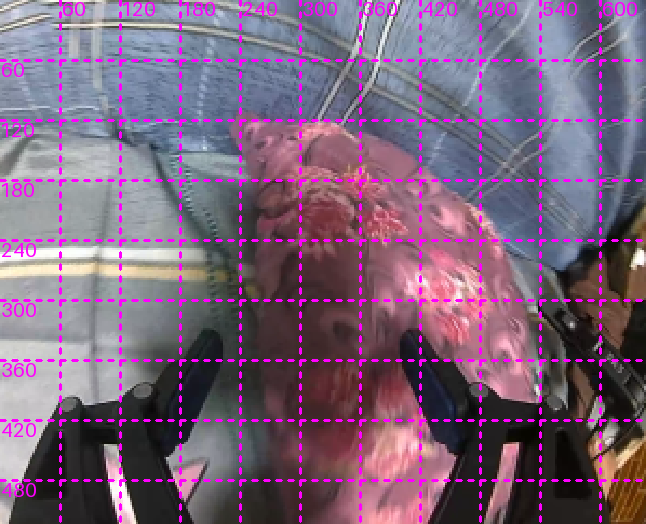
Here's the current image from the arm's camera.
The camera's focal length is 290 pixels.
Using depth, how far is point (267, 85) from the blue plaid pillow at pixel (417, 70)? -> It's about 0.095 meters.
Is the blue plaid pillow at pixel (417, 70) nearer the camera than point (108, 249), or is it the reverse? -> Closer: point (108, 249)
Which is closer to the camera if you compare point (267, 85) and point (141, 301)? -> I'd say point (141, 301).
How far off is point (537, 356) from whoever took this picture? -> Its depth is about 0.250 meters.
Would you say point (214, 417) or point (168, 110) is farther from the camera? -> It would be point (168, 110).
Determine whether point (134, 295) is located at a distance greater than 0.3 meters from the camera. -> No
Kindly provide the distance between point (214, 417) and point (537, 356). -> About 0.332 meters.
